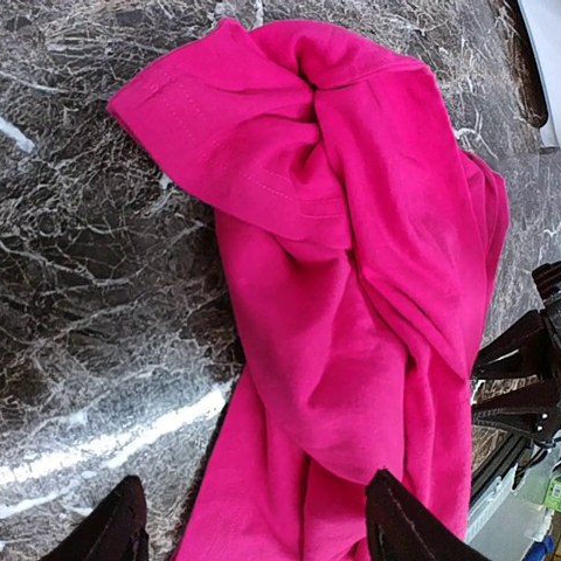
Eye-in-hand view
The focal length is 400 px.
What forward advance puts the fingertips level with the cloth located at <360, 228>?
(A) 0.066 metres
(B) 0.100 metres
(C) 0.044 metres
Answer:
(B)
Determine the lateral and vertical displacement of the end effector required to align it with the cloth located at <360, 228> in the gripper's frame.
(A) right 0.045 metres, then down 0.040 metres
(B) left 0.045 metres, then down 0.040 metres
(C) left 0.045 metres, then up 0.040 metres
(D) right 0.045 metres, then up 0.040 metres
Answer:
(D)
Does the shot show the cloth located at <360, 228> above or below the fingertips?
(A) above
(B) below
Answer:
(A)
